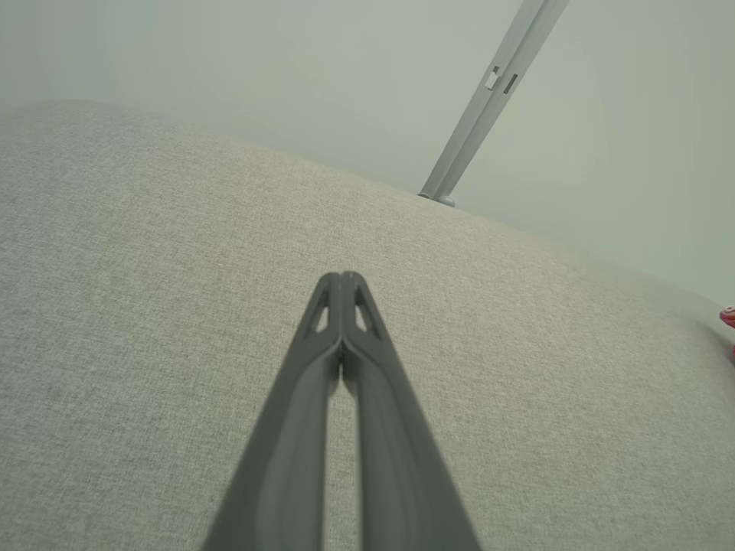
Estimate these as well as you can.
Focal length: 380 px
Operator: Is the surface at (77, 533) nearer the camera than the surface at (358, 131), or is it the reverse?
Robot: The surface at (77, 533)
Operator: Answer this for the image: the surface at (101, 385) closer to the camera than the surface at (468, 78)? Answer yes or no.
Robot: Yes
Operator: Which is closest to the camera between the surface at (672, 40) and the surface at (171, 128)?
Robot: The surface at (171, 128)
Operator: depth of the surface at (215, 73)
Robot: Roughly 0.632 m
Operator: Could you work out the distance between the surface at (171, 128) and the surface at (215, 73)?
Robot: Roughly 0.324 m
